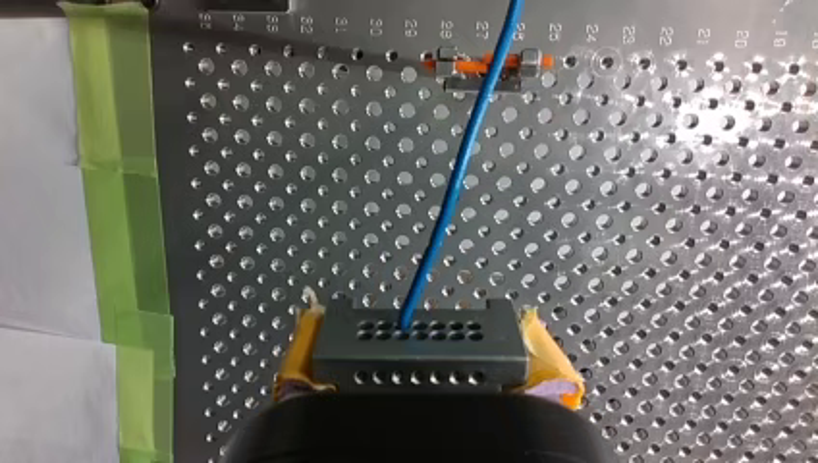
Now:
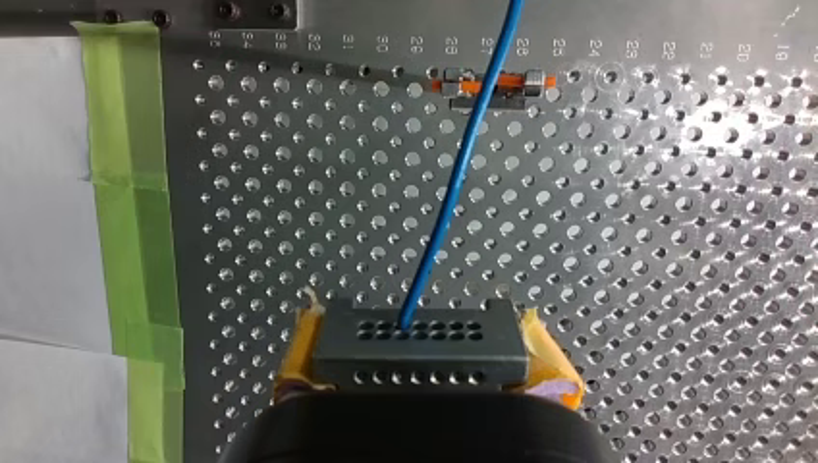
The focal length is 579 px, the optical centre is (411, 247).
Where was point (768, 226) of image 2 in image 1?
[763, 214]
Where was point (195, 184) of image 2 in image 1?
[185, 169]
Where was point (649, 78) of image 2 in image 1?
[645, 64]
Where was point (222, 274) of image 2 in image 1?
[213, 261]
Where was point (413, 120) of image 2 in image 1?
[407, 105]
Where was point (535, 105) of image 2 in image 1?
[531, 90]
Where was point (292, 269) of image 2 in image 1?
[283, 256]
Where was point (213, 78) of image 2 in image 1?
[203, 61]
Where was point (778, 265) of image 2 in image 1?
[773, 253]
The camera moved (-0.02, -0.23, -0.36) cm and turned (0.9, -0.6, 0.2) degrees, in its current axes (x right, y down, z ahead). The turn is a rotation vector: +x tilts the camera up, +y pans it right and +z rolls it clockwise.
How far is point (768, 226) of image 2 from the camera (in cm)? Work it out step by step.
Same point in image 1: (763, 214)
Lens distortion: small
Without the rotation = (763, 214) rotated by (-0.9, 0.6, -0.2) degrees = (771, 222)
Disparity in y = 222 − 226 = -4 px, too small to triangulate
Estimated depth ≈ 34.2 cm
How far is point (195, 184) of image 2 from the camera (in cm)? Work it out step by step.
Same point in image 1: (185, 169)
Lens distortion: small
Without the rotation = (185, 169) rotated by (-0.9, 0.6, -0.2) degrees = (192, 179)
Disparity in y = 179 − 184 = -5 px, too small to triangulate
Estimated depth ≈ 36.6 cm
